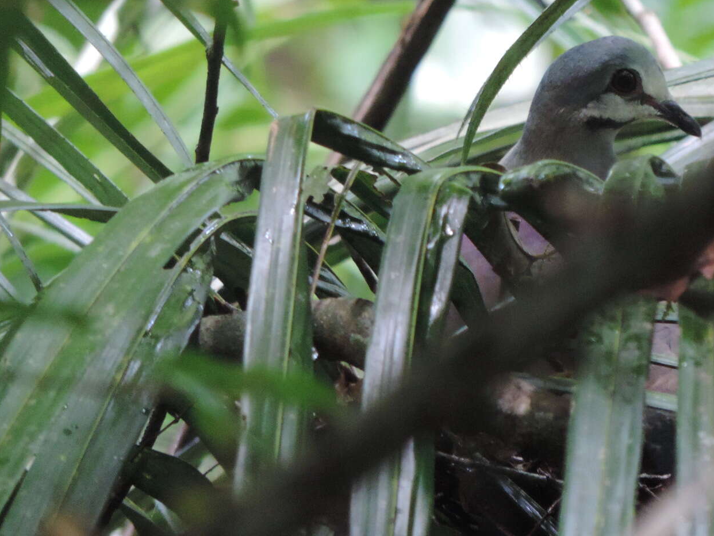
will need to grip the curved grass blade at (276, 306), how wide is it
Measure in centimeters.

1.7 centimeters

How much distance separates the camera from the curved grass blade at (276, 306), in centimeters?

47.6 centimeters

